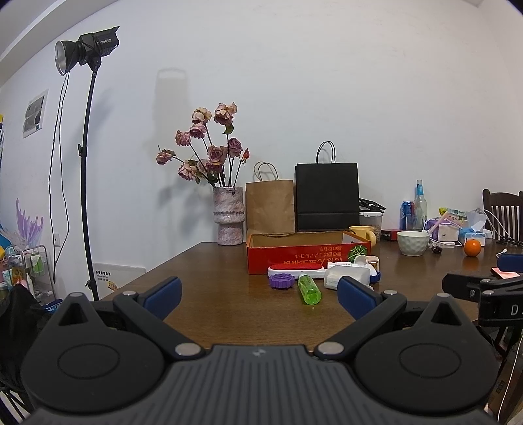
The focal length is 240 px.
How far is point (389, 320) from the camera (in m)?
0.074
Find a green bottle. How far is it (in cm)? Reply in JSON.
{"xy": [311, 294], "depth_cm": 41.4}
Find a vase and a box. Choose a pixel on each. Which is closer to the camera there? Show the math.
Vase: pixel (229, 210), depth ≈ 96.9 cm
Box: pixel (304, 247), depth ≈ 59.2 cm
Compare the depths: 59.2 < 96.9
Closer: box
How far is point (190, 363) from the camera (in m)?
0.053
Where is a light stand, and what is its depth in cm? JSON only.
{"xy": [93, 46], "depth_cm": 68.3}
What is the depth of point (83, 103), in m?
1.138
